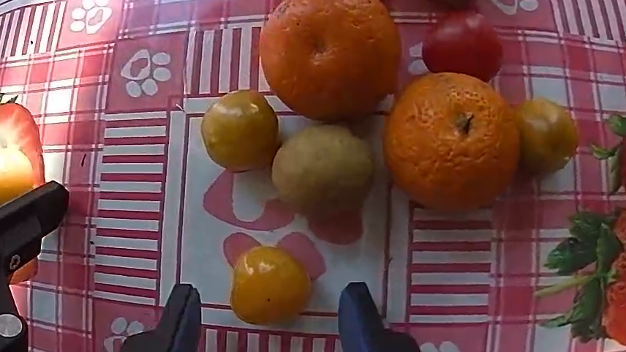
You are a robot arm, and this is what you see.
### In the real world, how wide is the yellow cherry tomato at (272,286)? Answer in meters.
0.021 m

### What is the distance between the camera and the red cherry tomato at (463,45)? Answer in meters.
0.113 m

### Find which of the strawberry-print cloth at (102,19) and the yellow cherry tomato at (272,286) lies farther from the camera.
The strawberry-print cloth

